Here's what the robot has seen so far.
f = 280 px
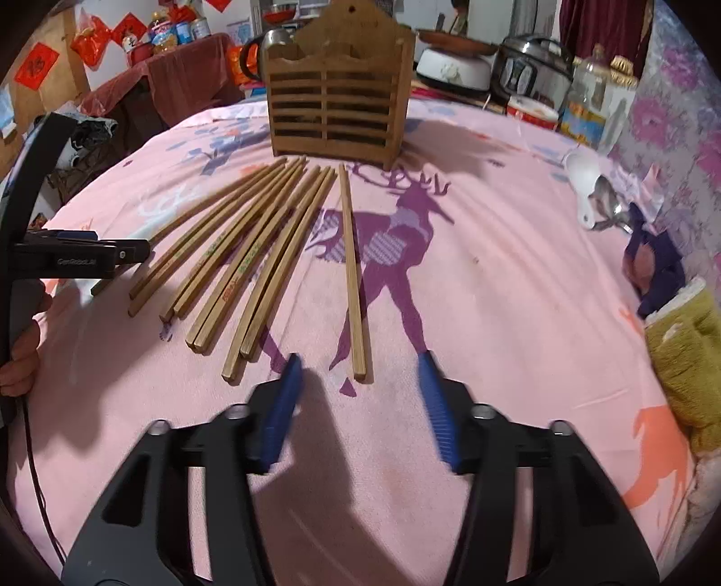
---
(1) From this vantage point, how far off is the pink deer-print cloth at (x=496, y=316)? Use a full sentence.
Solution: The range from the camera to the pink deer-print cloth at (x=496, y=316) is 14.4 centimetres.
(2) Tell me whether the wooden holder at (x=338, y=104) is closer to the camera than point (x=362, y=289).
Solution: No.
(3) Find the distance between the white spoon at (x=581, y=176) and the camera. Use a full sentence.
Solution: The white spoon at (x=581, y=176) is at a depth of 27.9 centimetres.
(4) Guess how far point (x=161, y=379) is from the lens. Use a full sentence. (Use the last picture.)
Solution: Relative to the camera, point (x=161, y=379) sits at a depth of 11.5 centimetres.
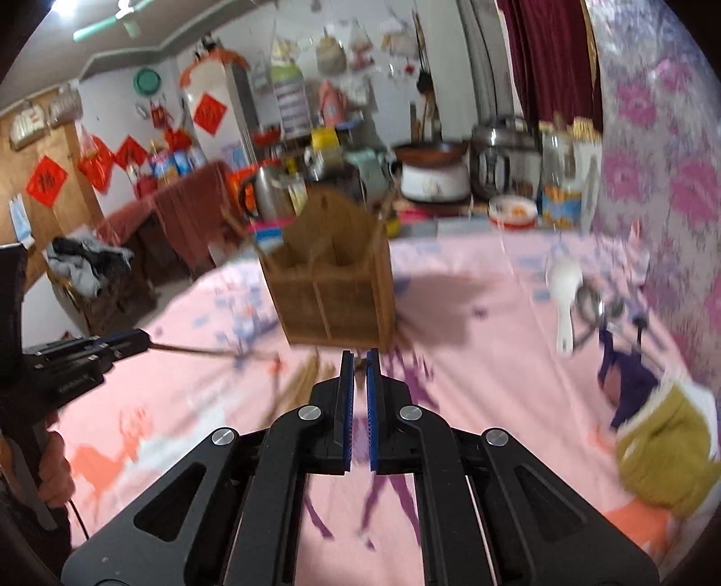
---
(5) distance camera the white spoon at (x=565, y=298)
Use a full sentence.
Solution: Measured from the camera, the white spoon at (x=565, y=298) is 33.0 centimetres away.
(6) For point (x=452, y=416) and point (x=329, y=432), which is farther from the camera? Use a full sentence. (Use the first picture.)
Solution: Between point (x=452, y=416) and point (x=329, y=432), the object deeper in the scene is point (x=329, y=432).
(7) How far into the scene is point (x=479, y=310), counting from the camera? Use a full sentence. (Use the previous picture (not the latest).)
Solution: Relative to the camera, point (x=479, y=310) sits at a depth of 14.7 centimetres.
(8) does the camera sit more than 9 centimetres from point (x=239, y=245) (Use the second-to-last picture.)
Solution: Yes.
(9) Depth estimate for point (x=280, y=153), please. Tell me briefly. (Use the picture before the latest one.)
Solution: From the lens, point (x=280, y=153) is about 28.9 centimetres away.
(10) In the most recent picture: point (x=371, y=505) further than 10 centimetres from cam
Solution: Yes.
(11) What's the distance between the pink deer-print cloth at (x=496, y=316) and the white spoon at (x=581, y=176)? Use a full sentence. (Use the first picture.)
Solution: A string stretched from the pink deer-print cloth at (x=496, y=316) to the white spoon at (x=581, y=176) would measure 32.5 centimetres.
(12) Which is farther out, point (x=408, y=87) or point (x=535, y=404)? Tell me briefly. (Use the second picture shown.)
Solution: For point (x=408, y=87) versus point (x=535, y=404), the deeper object is point (x=408, y=87).
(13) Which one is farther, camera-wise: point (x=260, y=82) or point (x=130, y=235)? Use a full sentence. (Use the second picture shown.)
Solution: Of the two, point (x=260, y=82) and point (x=130, y=235), the farther is point (x=260, y=82).
